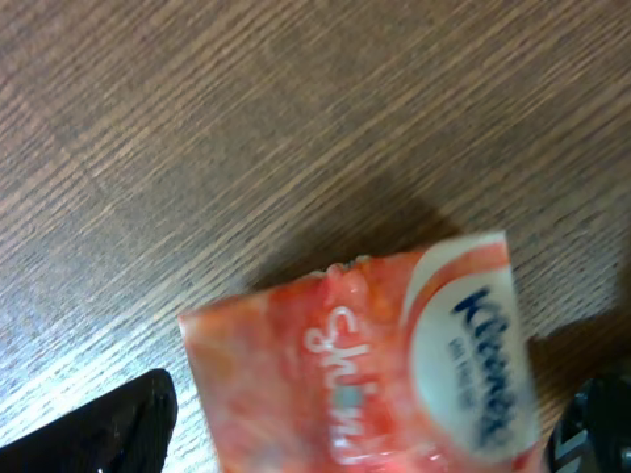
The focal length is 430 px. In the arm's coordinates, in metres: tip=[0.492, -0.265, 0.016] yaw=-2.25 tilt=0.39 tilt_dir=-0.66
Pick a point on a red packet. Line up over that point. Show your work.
Red packet: pixel (360, 363)
Going straight down, the gripper lands at: (380, 391)
Error right in the picture ≈ -0.004 m
Error up in the picture ≈ 0.010 m
Picture right, in the arm's axes = (cos(yaw), sin(yaw)) = (cos(-2.25), sin(-2.25)) = (-0.628, -0.778)
Picture up, in the arm's axes = (-sin(yaw), cos(yaw)) = (0.778, -0.628)
Move = error right × picture right + error up × picture up = -0.004 × (-0.628, -0.778) + 0.010 × (0.778, -0.628) = (0.010, -0.003) m
New position = tip + move = (0.492, -0.265) + (0.010, -0.003) = (0.502, -0.268) m
Distance to move = √(0.010² + (-0.003)²) = 0.010 m
Lined up before moving (within 0.02 m)? 0.010 < 0.02, so yes
